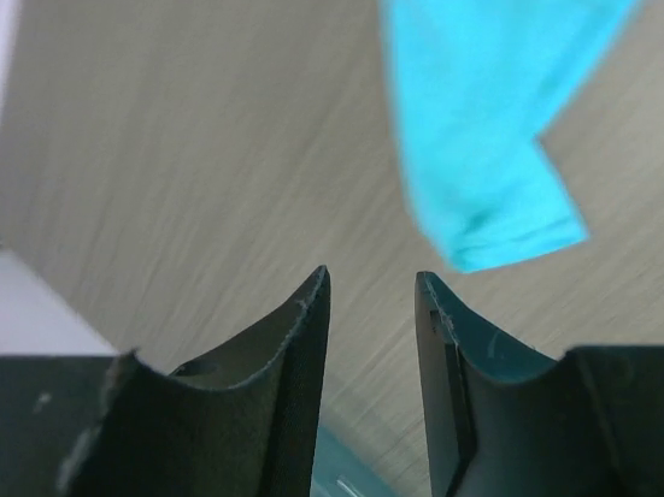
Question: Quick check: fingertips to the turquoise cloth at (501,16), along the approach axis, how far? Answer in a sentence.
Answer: It's 194 mm.

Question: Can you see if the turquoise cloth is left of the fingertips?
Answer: No.

